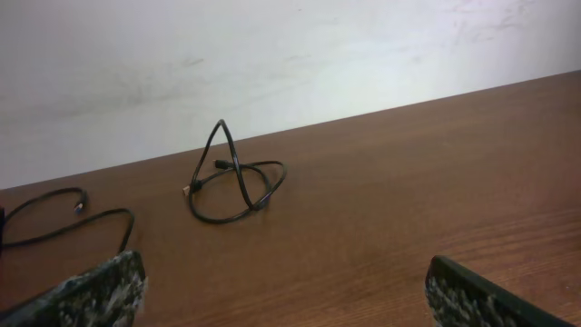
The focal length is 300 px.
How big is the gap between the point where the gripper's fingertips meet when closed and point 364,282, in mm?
217

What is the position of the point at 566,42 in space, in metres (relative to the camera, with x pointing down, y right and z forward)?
(-0.279, 0.630, 0.670)

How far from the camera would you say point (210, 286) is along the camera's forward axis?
1.000 ft

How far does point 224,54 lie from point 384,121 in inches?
13.41

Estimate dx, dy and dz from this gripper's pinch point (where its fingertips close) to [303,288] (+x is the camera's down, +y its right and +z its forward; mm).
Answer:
(88, 13, 192)

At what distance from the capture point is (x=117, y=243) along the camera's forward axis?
1.259ft

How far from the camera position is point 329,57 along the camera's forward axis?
58.6 cm

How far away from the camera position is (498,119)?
1.787 feet

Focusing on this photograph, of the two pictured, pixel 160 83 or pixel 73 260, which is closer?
pixel 73 260

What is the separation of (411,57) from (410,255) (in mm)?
466

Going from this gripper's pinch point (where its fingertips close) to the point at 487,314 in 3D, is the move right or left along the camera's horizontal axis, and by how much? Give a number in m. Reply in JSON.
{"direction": "right", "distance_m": 0.048}

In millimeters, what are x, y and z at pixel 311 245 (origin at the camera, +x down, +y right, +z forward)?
(92, 23, 335)

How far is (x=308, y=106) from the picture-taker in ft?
2.048

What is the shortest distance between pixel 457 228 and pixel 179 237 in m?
0.334

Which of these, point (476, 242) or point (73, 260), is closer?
point (476, 242)

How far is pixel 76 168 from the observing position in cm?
59.1

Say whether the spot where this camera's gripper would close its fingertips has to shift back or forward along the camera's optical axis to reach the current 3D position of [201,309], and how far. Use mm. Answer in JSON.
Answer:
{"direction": "forward", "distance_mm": 187}

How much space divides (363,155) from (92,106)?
50.4 cm

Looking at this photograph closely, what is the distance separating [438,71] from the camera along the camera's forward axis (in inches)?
25.32

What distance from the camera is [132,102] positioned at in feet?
1.819

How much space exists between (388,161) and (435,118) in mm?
195

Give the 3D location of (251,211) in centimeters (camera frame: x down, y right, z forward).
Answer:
(6.5, -5.5, 40.6)

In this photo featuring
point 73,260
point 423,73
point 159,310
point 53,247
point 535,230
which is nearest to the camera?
point 159,310

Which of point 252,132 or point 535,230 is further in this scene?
point 252,132

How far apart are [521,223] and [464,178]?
3.83 inches

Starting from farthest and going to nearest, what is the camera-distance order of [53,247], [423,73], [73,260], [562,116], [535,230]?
1. [423,73]
2. [562,116]
3. [53,247]
4. [73,260]
5. [535,230]

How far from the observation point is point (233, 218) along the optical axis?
395mm
